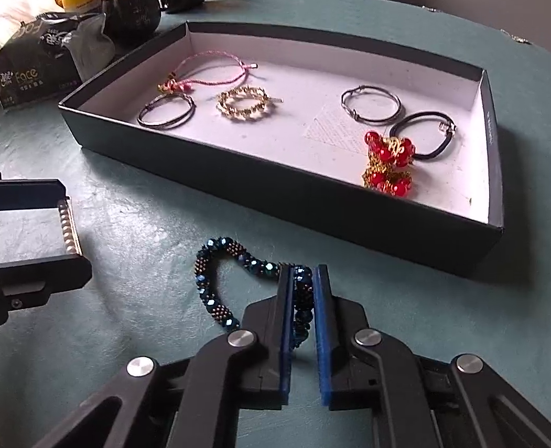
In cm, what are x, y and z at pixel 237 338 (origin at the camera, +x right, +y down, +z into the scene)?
(-1.0, 3.0, 8.2)

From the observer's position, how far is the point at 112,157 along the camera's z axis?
0.696ft

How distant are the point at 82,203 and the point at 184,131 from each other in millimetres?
90

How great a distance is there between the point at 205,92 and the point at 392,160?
0.561ft

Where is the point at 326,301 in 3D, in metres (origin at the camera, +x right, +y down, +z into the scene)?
(0.016, 0.024, 0.098)

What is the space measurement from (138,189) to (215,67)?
159 mm

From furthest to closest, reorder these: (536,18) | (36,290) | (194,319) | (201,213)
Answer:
1. (536,18)
2. (201,213)
3. (194,319)
4. (36,290)

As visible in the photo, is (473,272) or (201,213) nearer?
(473,272)

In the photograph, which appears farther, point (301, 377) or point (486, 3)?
point (486, 3)

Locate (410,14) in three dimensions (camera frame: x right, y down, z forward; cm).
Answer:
(20.7, -32.5, 39.4)

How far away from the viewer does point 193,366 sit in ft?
0.235

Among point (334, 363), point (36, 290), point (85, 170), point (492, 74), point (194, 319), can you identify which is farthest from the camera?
point (492, 74)

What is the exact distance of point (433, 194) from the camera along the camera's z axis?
0.567 feet

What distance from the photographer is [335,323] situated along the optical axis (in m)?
0.088

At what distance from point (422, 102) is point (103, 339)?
274 millimetres

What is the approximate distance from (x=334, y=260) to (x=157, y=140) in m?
0.114

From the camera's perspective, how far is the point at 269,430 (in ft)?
0.361

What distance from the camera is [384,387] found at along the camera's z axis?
63 mm

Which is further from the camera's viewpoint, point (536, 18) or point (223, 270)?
point (536, 18)

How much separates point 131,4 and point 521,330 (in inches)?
19.57

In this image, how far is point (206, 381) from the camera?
6.6 cm

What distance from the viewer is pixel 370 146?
0.178m

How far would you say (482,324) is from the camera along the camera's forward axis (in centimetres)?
12.5
